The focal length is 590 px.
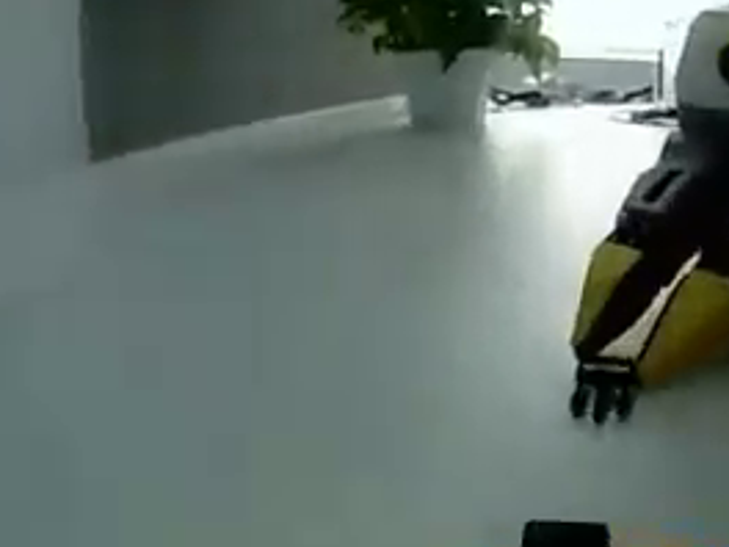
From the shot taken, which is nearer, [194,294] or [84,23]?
[194,294]

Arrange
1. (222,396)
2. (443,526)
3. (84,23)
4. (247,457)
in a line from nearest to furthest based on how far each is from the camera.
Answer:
(443,526) < (247,457) < (222,396) < (84,23)

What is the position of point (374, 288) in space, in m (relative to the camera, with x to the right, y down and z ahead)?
(0.005, 0.007, 0.285)

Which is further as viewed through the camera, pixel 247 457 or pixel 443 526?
pixel 247 457

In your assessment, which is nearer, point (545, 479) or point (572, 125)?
point (545, 479)

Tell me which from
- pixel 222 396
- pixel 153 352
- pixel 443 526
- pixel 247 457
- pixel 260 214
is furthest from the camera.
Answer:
pixel 260 214

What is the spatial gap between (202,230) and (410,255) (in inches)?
6.86

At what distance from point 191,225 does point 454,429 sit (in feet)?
1.057

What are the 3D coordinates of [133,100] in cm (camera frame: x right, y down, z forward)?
(-132.4, -91.7, 297.1)

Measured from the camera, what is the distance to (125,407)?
20.2 cm

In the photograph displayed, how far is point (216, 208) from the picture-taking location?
480mm

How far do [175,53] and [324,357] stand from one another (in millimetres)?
2985

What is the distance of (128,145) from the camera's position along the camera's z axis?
307.1 cm

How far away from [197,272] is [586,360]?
0.227m

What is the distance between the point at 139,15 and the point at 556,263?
3.174 meters

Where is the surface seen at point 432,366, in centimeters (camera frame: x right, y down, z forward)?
(2.4, 3.3, 20.8)

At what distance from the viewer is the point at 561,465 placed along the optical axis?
14.8cm

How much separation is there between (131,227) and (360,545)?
0.393 metres

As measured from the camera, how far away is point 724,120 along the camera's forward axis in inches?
8.22

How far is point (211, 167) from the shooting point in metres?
0.703

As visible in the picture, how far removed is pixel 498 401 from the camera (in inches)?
7.17

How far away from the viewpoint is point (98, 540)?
13.9 centimetres

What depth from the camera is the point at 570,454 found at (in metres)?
0.152
